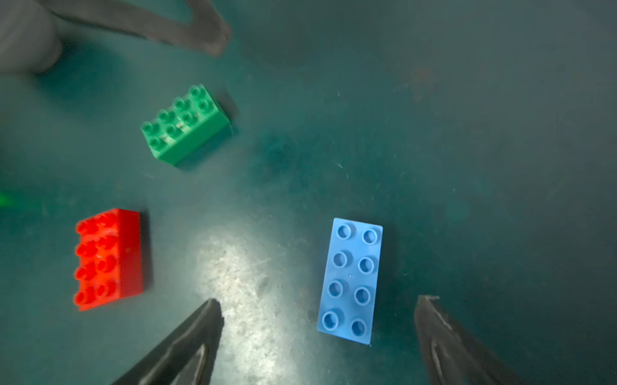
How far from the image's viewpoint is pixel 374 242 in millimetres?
133

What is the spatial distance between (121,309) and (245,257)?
109 millimetres

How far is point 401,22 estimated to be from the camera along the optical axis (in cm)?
20.1

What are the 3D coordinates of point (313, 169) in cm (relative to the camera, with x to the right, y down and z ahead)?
(0.3, -1.6, 17.7)

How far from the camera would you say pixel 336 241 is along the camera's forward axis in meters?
0.139

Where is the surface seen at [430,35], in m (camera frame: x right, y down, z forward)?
(0.107, -0.130, 0.193)

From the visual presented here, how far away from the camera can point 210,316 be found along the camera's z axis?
0.088 metres

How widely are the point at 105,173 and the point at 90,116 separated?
0.072 metres

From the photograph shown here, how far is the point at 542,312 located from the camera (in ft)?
0.439

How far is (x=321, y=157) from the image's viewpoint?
17.9 centimetres

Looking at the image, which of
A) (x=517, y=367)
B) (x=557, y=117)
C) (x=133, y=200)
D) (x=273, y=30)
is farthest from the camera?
(x=273, y=30)

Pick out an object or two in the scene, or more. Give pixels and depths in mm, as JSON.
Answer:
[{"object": "blue brick", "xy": [351, 280], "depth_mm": 132}]

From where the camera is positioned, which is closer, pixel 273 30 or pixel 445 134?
pixel 445 134

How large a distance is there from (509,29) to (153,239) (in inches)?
13.63

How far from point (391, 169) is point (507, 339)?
0.122 metres

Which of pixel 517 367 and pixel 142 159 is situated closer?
pixel 517 367

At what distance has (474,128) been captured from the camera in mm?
168

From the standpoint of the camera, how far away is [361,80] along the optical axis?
0.629ft
